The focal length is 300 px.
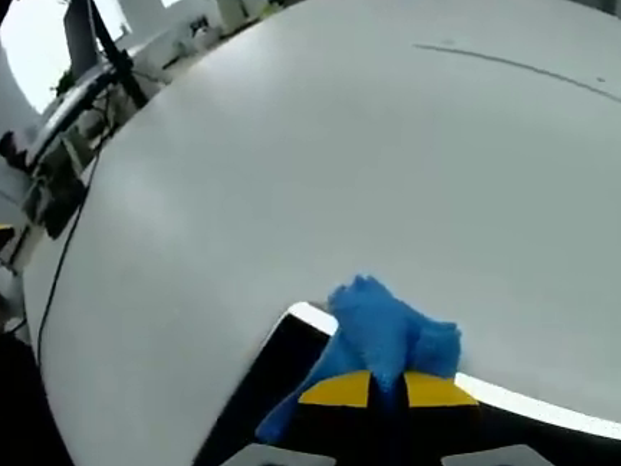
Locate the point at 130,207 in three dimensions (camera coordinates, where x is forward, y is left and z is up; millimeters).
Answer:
(287, 198, 27)

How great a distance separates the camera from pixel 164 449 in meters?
0.137

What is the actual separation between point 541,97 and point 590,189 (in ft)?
0.392

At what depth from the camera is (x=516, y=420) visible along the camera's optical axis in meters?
0.089

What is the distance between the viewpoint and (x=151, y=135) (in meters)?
0.378

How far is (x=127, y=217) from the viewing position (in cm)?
27.8

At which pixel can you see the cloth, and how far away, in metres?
(377, 332), 0.112 metres

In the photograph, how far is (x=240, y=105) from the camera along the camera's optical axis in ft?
1.071

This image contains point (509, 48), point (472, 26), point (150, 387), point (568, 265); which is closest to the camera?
point (568, 265)

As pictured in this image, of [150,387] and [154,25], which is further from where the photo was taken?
[154,25]

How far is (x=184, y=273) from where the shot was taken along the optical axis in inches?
8.08

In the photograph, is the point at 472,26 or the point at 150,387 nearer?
the point at 150,387

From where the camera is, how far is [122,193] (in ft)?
1.029

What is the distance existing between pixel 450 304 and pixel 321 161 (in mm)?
139

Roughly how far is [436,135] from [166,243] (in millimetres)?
229

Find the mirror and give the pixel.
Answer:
(256,389)

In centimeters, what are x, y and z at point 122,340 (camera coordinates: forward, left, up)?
(19.3, 15.0, -7.9)

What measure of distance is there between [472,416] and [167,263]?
8.66 inches

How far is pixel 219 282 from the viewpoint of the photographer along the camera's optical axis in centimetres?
19.0
